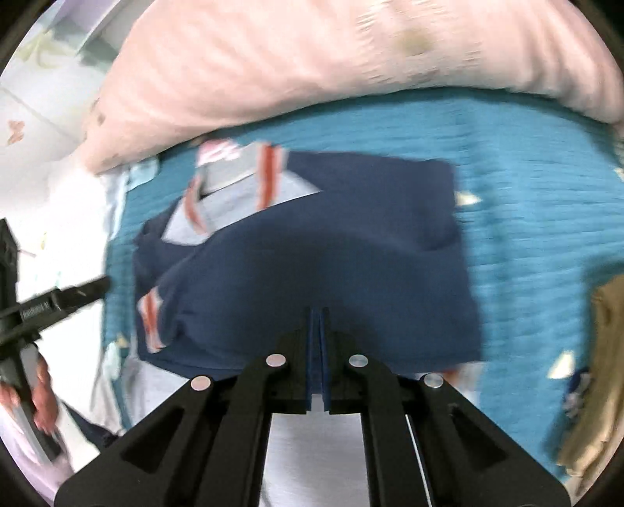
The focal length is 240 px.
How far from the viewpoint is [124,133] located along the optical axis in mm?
257

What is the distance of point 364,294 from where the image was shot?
198 mm

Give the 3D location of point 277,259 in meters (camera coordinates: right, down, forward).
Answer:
(-0.032, 0.003, 0.227)

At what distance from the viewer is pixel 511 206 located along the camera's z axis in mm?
183

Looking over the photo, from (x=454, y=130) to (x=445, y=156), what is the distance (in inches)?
1.95

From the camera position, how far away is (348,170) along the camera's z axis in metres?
0.24

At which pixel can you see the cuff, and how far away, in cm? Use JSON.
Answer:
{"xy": [151, 324], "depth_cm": 26.0}

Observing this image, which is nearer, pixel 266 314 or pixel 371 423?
pixel 371 423

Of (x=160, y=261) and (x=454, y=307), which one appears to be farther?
(x=160, y=261)

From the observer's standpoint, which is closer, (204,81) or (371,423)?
(371,423)

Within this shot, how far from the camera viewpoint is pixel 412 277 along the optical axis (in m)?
0.19

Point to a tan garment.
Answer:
(600, 371)

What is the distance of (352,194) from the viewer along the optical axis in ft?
0.78

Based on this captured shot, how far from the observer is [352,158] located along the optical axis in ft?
0.81

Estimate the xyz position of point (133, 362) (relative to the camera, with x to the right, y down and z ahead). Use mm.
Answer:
(-272, 162, 268)

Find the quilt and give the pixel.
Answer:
[525,195]

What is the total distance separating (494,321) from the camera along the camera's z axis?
0.16 m

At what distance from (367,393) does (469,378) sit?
0.553 feet

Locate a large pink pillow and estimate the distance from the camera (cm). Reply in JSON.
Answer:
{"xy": [312, 59], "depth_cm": 18.8}

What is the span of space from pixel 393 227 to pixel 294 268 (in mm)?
100

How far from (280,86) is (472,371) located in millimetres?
340
